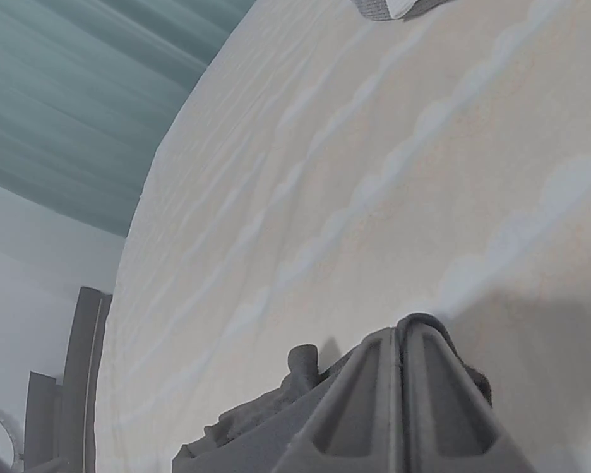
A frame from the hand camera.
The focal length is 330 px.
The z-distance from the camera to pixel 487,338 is 10.6 centimetres.
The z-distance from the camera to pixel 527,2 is 11.1 centimetres.
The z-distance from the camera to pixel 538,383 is 8.7 centimetres.
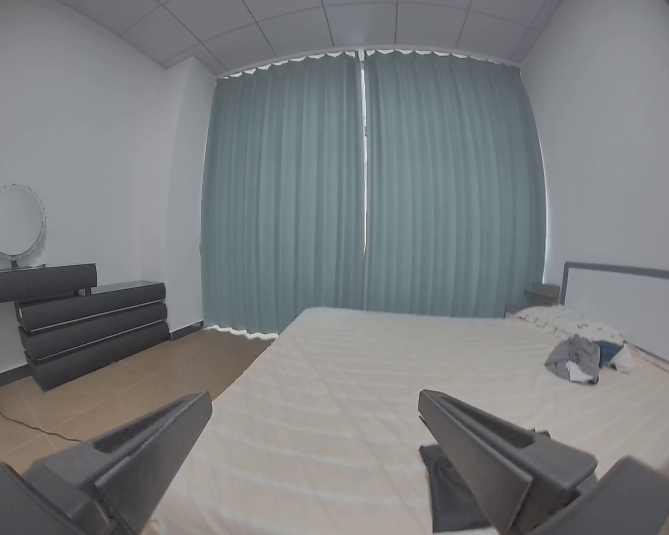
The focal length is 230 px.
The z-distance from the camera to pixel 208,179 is 209.5 centimetres.
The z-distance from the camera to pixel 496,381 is 62.0 centimetres.
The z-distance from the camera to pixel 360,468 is 31.8 centimetres.
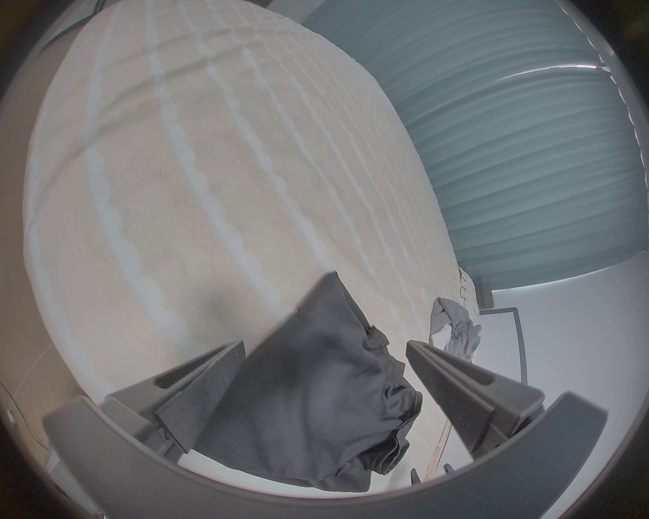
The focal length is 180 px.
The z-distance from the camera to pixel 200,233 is 11.9 centimetres.
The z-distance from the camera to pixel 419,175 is 74.3 centimetres.
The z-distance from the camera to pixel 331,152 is 25.7 centimetres.
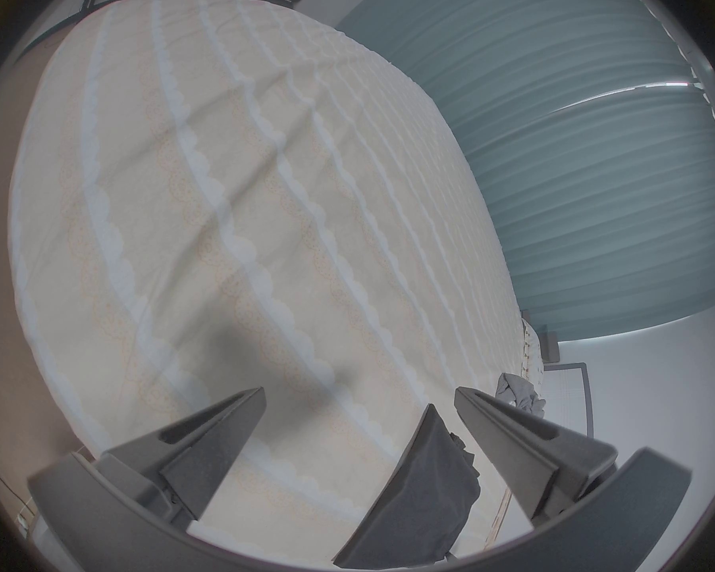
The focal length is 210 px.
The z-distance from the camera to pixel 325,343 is 16.4 centimetres.
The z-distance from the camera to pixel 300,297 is 15.8 centimetres.
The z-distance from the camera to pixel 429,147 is 49.4 centimetres.
